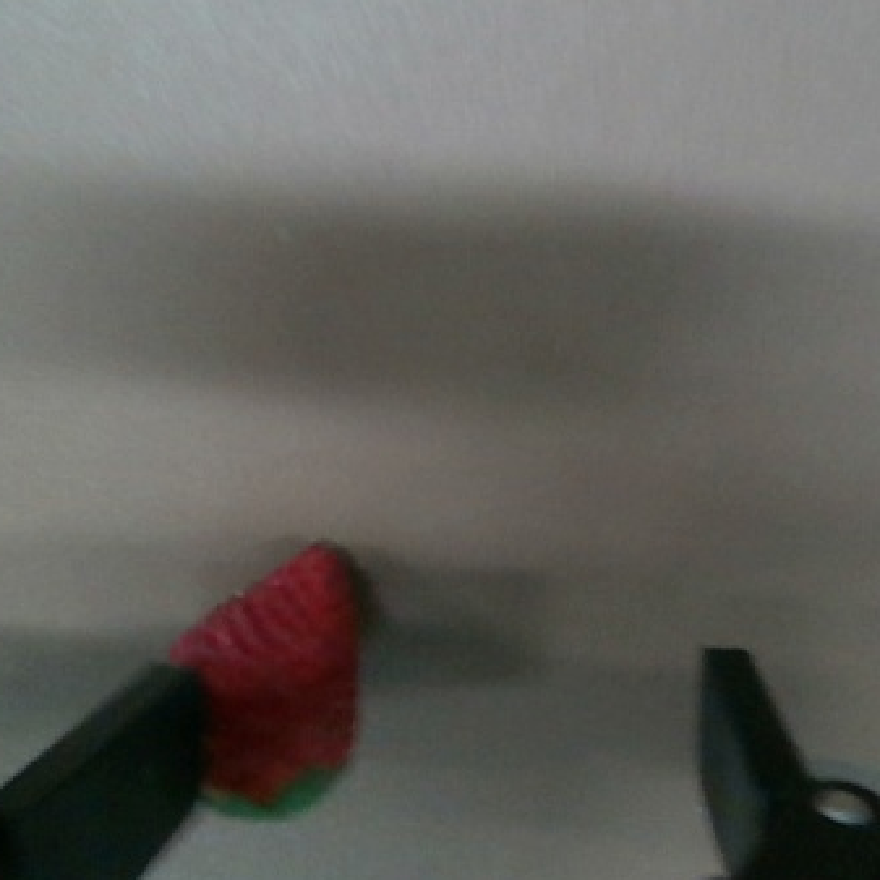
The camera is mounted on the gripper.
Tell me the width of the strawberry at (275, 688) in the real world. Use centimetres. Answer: 2.3 centimetres
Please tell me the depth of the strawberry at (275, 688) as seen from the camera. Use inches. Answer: 5.5 inches
